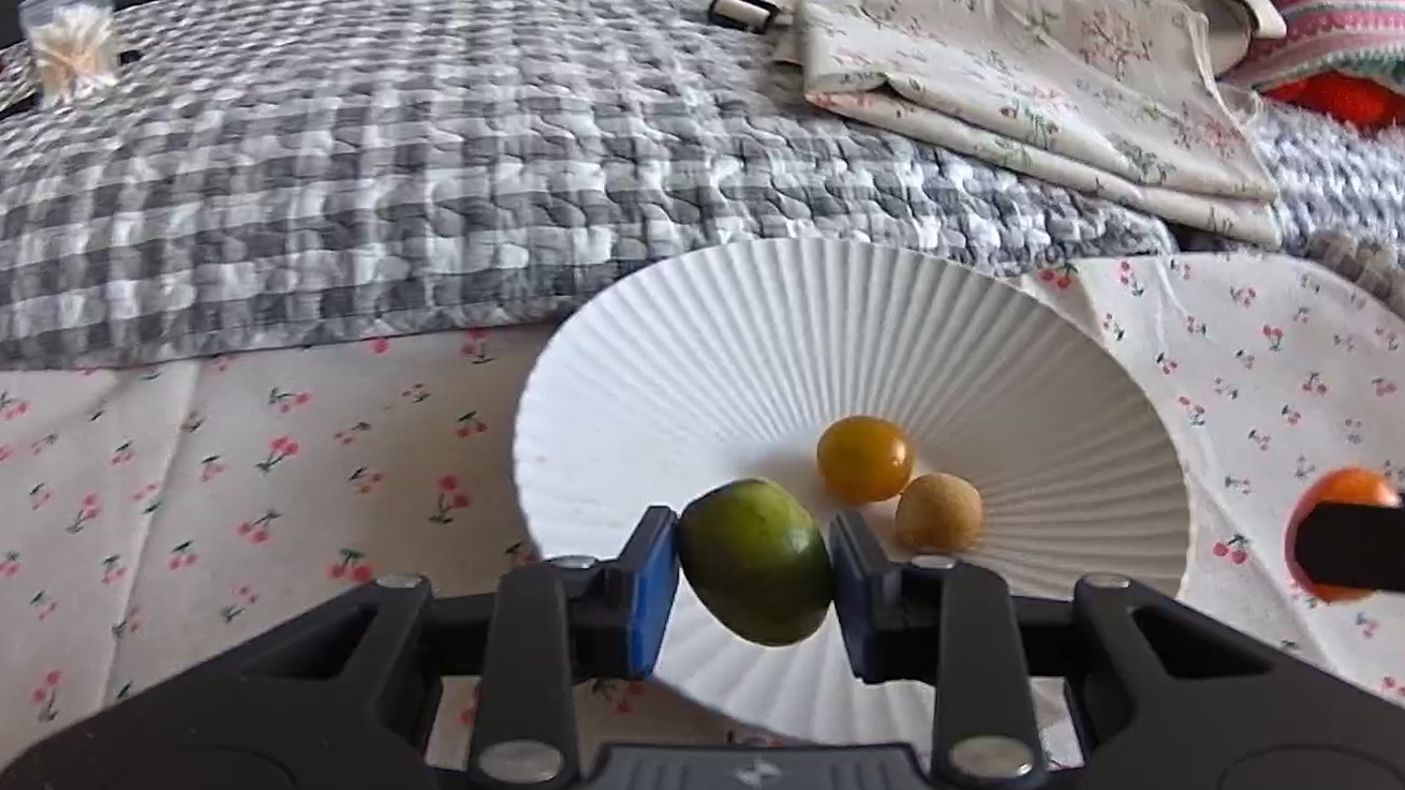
| the green fruit width, estimated (centimetres) | 2.5 |
| real distance the white bowl at pixel [1033, 307] to the green fruit at pixel [753, 562] (centimetres) | 21.0 |
